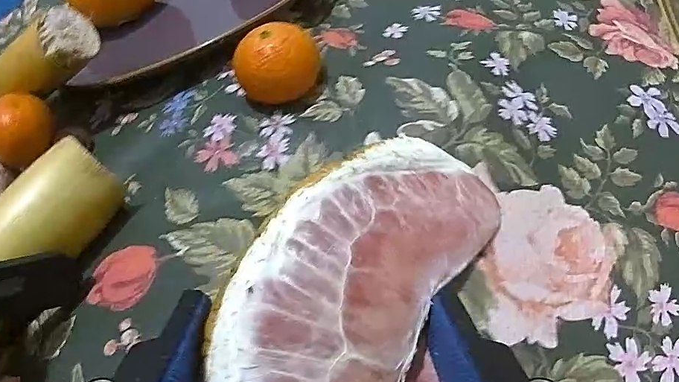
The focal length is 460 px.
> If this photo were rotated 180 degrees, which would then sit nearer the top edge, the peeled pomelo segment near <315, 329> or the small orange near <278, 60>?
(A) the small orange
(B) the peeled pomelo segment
(B)
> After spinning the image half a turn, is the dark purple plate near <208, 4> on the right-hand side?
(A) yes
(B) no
(A)
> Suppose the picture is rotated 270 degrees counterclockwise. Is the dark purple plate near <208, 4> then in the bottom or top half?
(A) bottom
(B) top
(B)
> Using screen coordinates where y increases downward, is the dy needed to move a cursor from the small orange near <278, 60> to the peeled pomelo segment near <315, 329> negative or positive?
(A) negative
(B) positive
(B)
